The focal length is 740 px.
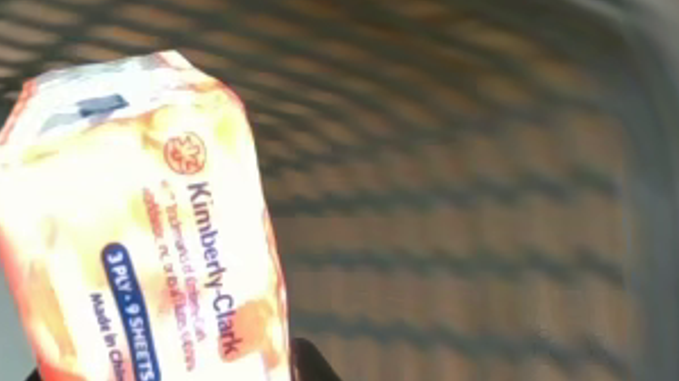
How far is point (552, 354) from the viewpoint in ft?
1.10

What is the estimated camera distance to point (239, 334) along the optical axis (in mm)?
76

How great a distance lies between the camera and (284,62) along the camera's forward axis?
310 mm

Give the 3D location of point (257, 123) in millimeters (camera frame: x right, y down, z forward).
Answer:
(-43, -35, 383)

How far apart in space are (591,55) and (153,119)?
0.865 ft

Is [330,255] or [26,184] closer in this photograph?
[26,184]

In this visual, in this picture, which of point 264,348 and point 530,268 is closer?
point 264,348

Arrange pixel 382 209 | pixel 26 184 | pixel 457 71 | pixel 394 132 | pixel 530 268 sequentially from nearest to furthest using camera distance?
pixel 26 184 → pixel 457 71 → pixel 530 268 → pixel 394 132 → pixel 382 209

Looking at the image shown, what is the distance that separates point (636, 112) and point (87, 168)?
28.0cm

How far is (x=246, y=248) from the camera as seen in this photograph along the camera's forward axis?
0.07 metres

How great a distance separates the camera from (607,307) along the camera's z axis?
1.065 feet

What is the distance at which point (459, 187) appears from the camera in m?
0.37

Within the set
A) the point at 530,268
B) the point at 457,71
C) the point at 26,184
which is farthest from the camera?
the point at 530,268

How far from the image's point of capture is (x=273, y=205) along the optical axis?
45.1 centimetres

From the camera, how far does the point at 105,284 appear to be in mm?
69

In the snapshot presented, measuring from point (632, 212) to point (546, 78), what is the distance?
0.06 metres

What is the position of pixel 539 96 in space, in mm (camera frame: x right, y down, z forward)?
(80, -40, 323)

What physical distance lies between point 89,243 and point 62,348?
0.43 inches

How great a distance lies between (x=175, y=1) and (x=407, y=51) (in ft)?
0.32

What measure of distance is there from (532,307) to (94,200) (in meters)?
0.30

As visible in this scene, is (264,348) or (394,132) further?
(394,132)

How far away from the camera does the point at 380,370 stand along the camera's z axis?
39.1cm

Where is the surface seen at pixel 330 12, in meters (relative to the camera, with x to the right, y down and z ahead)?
(-0.004, -0.065, 0.267)
